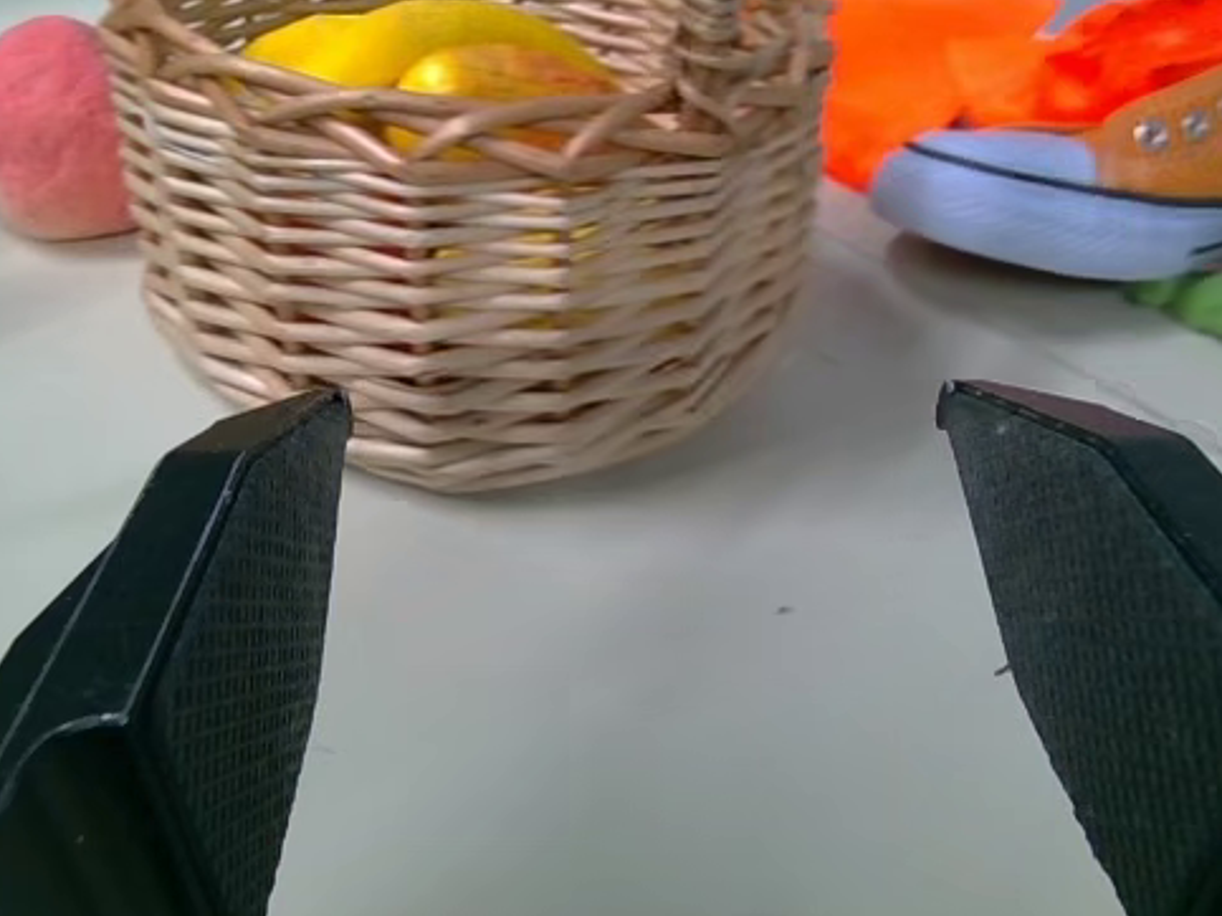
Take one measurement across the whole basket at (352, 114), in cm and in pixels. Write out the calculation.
Physical span ≈ 18.7 cm
Opposite edges: (112, 5), (786, 313)
Apparent span = √((786 - 112)² + (313 - 5)²) = 741 px
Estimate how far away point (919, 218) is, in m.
0.346
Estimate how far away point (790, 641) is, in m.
0.220
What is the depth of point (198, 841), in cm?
6.2
